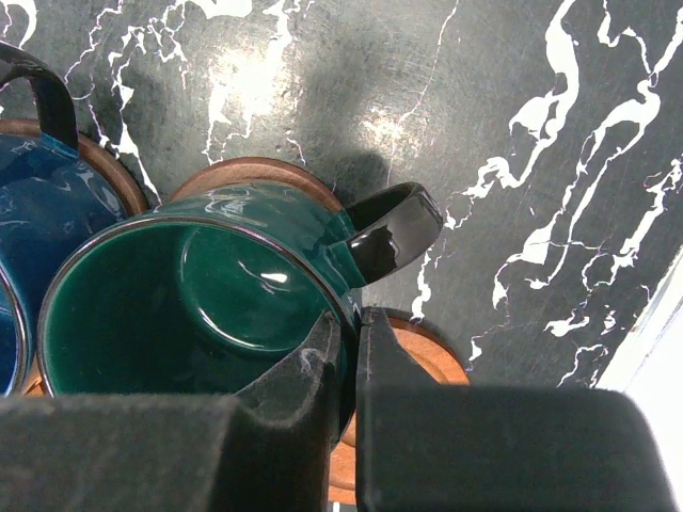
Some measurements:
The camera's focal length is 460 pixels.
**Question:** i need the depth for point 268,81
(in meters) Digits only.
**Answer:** 0.194

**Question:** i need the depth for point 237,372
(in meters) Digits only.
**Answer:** 0.170

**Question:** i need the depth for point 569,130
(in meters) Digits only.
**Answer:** 0.201

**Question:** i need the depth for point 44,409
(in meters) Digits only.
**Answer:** 0.035

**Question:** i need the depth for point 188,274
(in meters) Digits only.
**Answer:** 0.170

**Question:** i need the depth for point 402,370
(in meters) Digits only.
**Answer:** 0.089

